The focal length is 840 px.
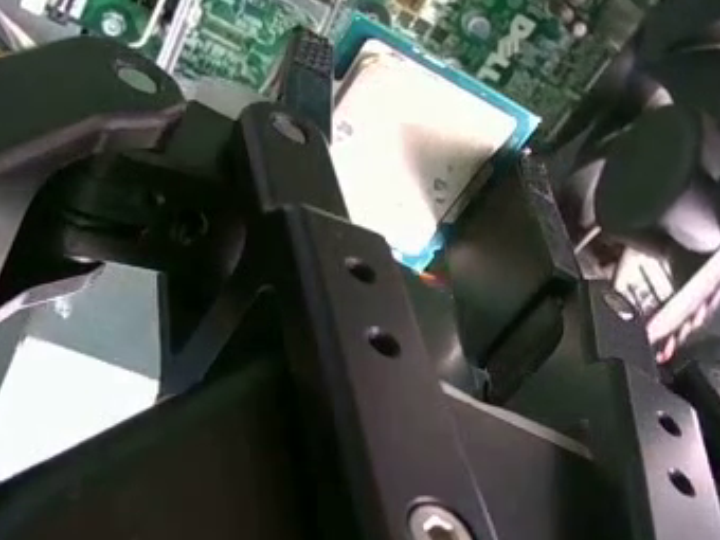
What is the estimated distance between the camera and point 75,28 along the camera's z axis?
0.293 metres

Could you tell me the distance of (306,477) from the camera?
0.245 ft

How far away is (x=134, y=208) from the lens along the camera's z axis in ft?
0.361

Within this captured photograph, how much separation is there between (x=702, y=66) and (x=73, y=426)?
18.4 cm

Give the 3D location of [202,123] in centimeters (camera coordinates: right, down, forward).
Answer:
(-2.2, -2.1, 11.9)

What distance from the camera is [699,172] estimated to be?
7.80 inches

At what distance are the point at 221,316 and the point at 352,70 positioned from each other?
0.060 metres

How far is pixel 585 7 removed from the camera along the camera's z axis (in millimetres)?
289

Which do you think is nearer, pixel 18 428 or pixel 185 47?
pixel 18 428

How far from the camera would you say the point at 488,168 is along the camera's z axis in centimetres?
15.9

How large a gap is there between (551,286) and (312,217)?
52 mm

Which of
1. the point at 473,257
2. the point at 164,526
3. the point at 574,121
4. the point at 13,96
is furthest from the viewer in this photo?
the point at 574,121

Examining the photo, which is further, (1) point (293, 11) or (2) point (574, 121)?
(1) point (293, 11)

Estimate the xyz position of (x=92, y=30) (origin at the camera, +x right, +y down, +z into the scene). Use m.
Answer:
(-0.091, -0.081, 0.285)

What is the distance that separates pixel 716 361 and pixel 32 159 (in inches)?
6.13

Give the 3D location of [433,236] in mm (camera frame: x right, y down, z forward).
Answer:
(14, -7, 166)

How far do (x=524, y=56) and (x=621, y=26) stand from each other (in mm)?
34

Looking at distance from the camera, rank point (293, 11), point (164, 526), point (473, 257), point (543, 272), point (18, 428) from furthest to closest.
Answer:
point (293, 11) > point (18, 428) > point (473, 257) > point (543, 272) > point (164, 526)

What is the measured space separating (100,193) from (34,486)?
53 mm

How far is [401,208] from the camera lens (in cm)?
16.2

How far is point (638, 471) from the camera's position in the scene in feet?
0.296

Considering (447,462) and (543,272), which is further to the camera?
(543,272)

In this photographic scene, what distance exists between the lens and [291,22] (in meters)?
0.287
